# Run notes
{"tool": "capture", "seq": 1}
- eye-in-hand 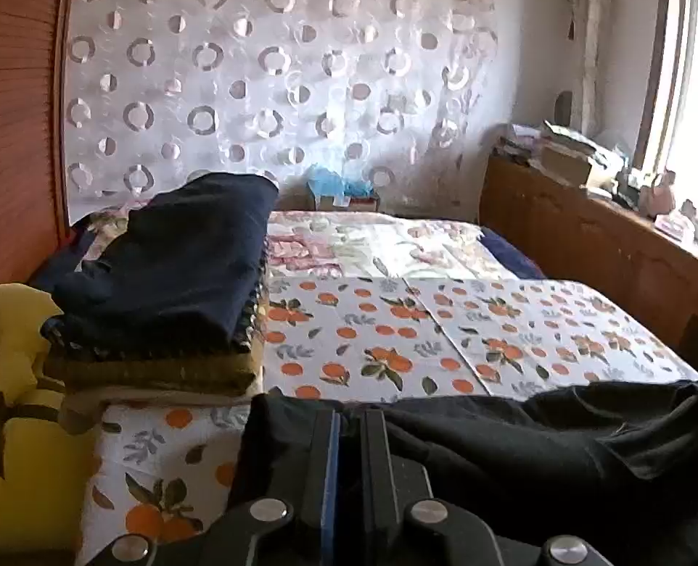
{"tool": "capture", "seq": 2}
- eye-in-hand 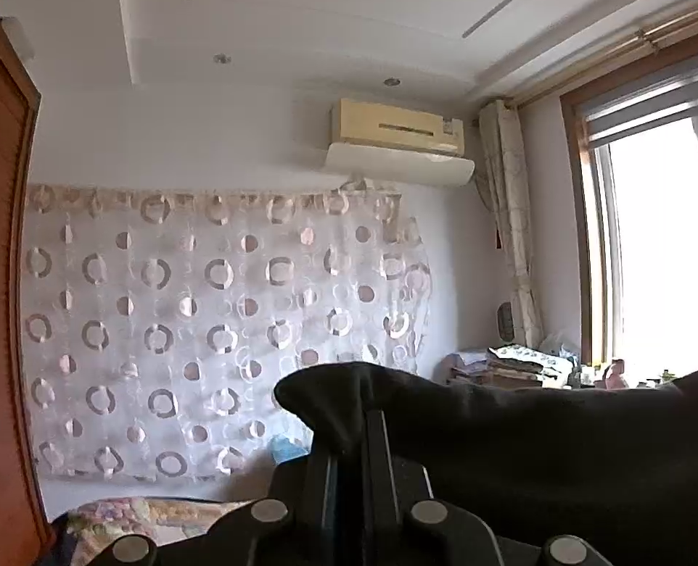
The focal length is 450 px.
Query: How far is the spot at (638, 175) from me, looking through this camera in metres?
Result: 1.83
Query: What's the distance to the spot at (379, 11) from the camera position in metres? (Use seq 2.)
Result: 1.71
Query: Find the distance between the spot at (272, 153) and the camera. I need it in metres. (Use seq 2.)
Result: 2.20
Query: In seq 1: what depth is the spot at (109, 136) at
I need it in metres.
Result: 1.80
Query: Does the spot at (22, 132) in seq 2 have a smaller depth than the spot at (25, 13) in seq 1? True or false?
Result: false
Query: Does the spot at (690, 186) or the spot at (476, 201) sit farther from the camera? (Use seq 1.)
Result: spot at (476, 201)
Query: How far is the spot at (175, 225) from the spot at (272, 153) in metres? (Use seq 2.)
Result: 0.61
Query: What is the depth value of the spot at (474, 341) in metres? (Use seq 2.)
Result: 2.57
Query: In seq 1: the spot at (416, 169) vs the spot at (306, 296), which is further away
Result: spot at (416, 169)
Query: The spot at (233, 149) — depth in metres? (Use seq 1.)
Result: 2.00
